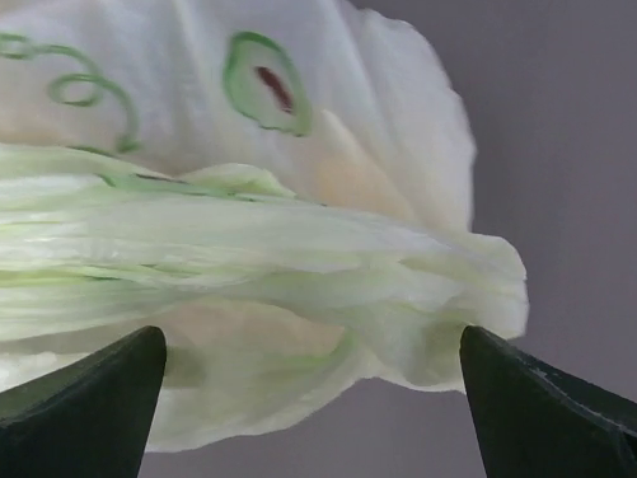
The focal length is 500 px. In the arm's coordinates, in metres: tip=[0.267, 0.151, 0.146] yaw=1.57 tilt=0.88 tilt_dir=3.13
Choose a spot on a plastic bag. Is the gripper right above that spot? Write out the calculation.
Plastic bag: at (235, 61)
Where the gripper would land: (311, 333)
Gap right in the image ≈ -0.031 m
Gap up in the image ≈ 0.102 m
Image right, in the arm's axes = (cos(yaw), sin(yaw)) = (cos(1.57), sin(1.57)) = (0.001, 1.000)
Image up, in the arm's axes = (-sin(yaw), cos(yaw)) = (-1.000, 0.001)
Move = gap right · image right + gap up · image up = -0.031 · (0.001, 1.000) + 0.102 · (-1.000, 0.001) = (-0.102, -0.031) m
New position = tip + move = (0.267, 0.151) + (-0.102, -0.031) = (0.165, 0.120) m
Distance to move = √((-0.102)² + (-0.031)²) = 0.107 m
Lined up (within 0.02 m)? 0.107 ≥ 0.02, so no
